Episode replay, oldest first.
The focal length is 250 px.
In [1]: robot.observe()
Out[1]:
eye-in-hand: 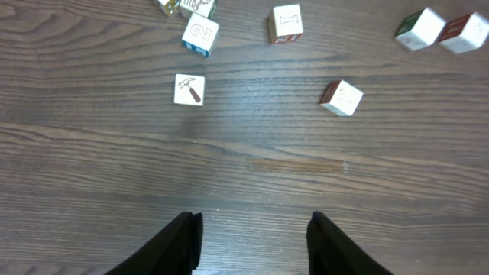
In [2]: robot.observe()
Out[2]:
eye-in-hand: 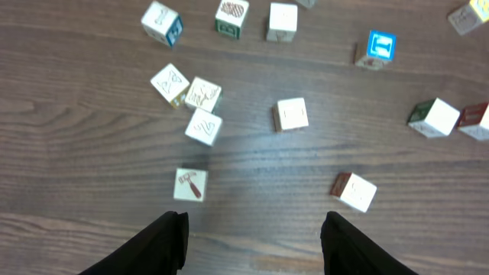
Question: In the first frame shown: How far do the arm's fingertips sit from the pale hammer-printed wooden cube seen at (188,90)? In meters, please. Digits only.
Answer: 0.193

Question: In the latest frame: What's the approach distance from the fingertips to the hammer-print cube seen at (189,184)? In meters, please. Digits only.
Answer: 0.132

